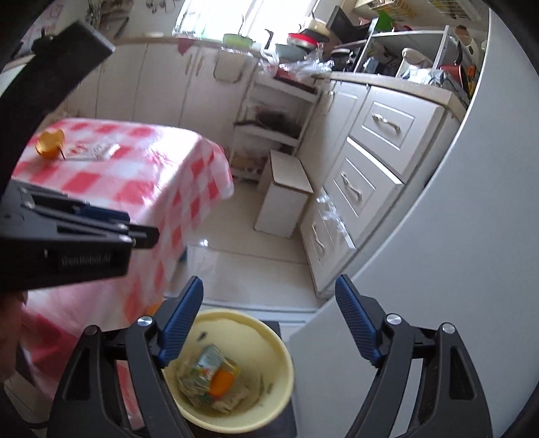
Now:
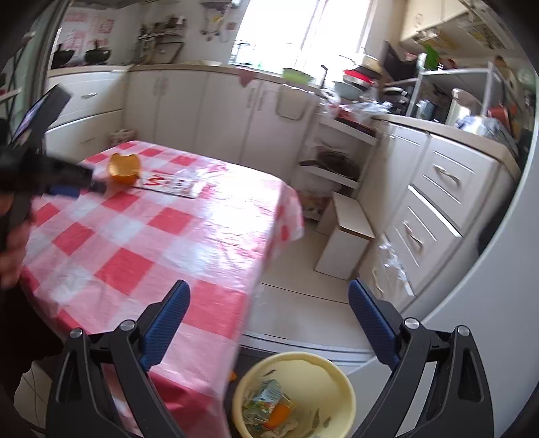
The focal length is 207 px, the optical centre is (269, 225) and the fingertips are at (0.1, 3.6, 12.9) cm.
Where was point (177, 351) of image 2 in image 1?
[59, 294]
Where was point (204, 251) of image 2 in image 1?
[101, 204]
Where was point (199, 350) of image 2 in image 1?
[76, 292]
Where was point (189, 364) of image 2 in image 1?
[67, 306]
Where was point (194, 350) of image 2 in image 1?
[71, 293]
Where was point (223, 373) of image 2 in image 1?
[93, 316]
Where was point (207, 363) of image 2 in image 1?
[80, 304]
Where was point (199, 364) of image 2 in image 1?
[73, 305]
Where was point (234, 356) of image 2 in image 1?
[112, 298]
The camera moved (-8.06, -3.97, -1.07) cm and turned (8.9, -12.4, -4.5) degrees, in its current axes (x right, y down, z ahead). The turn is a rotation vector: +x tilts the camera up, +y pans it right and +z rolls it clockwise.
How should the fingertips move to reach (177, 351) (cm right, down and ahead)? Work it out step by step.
In image 1: (59, 294)
Lens distortion: too large to triangulate
Estimated depth ≈ 13.4 cm
Right of the camera ≈ -7.6 cm
Down from the camera ≈ 10.3 cm
Offset = (right, down, depth) - fingertips = (-7.6, 10.3, 13.4) - (0.1, 3.6, 12.9) = (-7.7, 6.7, 0.5) cm
Between the fingers? no
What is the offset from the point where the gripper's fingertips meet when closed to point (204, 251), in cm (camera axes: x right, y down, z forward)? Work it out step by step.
In image 1: (101, 204)
Lens distortion: too large to triangulate
Estimated depth ≈ 24.8 cm
Right of the camera ≈ -8.1 cm
Down from the camera ≈ 3.2 cm
Offset = (right, down, depth) - fingertips = (-8.1, 3.2, 24.8) - (0.1, 3.6, 12.9) = (-8.2, -0.4, 11.9) cm
Between the fingers? no
